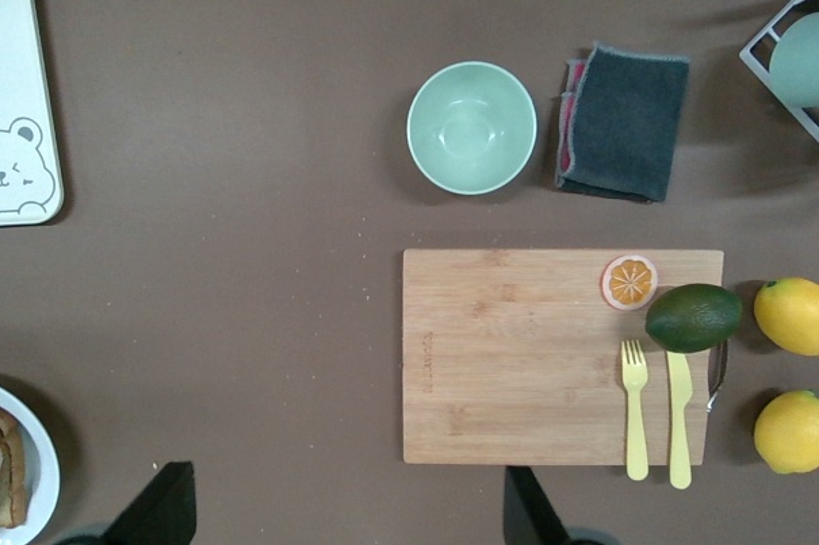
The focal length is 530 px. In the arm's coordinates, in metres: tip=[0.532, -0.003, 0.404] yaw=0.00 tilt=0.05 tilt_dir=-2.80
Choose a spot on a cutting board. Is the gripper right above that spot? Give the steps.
Cutting board: at (513, 333)
Where the gripper would land: (394, 292)
Gap right in the picture ≈ 0.126 m
Gap up in the picture ≈ -0.042 m
Picture right, in the arm's axes = (cos(yaw), sin(yaw)) = (cos(0.00), sin(0.00)) = (1.000, 0.000)
Picture up, in the arm's axes = (-sin(yaw), cos(yaw)) = (0.000, 1.000)
Move = gap right × picture right + gap up × picture up = 0.126 × (1.000, 0.000) + (-0.042) × (0.000, 1.000) = (0.126, -0.042) m
Target = tip + move = (0.532, -0.003) + (0.126, -0.042) = (0.658, -0.045) m
Length of the move = √(0.126² + (-0.042)²) = 0.133 m
Lined up (within 0.02 m)? 0.133 ≥ 0.02, so no
